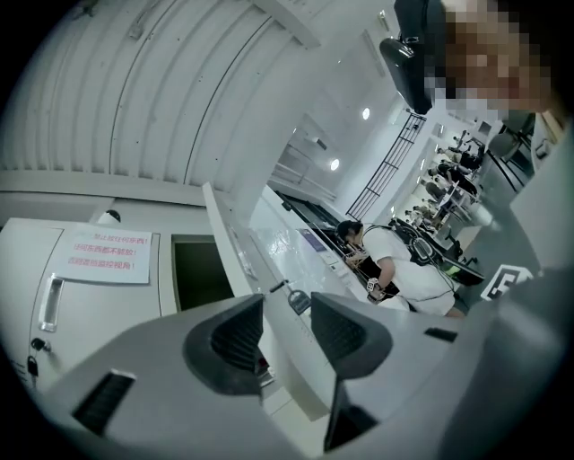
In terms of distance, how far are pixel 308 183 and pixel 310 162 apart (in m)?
0.894

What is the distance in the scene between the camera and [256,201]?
4.772 ft

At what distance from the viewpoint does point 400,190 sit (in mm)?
4749

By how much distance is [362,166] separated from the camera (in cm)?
549.3

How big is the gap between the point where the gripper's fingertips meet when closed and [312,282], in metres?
0.542

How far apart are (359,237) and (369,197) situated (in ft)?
18.493

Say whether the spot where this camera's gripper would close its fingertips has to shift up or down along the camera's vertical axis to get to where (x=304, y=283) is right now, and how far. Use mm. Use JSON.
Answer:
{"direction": "down", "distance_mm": 186}

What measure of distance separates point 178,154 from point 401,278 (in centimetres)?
202.8

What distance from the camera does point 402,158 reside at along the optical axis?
441.4cm

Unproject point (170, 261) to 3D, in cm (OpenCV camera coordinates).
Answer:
(-27.3, 7.6, 25.2)

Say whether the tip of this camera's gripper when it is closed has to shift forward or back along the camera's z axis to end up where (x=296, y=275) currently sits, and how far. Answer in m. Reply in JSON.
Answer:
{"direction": "forward", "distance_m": 0.480}

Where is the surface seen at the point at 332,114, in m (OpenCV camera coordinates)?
(1.449, -3.819, 3.607)

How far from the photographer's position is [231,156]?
1226 millimetres

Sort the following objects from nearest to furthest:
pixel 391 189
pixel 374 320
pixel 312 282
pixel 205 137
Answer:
pixel 374 320 → pixel 312 282 → pixel 205 137 → pixel 391 189

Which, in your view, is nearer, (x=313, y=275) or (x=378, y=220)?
(x=313, y=275)

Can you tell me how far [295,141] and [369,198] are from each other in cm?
409.5

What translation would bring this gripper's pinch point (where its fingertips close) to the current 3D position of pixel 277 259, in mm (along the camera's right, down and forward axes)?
(-59, 85, 505)

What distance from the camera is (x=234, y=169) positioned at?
1.332 m

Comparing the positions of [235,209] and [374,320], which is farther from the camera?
[235,209]

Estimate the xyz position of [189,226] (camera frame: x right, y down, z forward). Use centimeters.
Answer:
(-80.5, -1.9, 96.0)

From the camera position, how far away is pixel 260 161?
1.182 m

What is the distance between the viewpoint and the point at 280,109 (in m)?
0.976

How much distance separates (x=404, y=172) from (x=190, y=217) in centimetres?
706.1

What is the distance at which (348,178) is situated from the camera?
6019 mm

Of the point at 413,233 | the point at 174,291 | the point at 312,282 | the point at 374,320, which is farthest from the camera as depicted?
the point at 413,233

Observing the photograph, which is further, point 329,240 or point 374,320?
point 329,240

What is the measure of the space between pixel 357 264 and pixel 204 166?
2.269 meters
